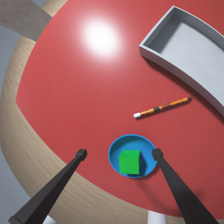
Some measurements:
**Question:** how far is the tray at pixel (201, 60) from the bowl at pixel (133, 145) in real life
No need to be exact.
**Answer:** 27 cm

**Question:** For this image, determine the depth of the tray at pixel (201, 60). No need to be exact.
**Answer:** 17 cm

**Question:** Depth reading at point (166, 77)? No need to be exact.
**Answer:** 21 cm

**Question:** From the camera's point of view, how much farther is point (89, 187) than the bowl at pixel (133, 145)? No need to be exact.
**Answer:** 93 cm

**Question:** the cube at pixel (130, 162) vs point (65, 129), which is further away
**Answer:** point (65, 129)

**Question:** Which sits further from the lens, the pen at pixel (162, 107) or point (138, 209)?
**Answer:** point (138, 209)

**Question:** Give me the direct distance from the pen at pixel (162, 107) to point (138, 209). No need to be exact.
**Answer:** 153 cm

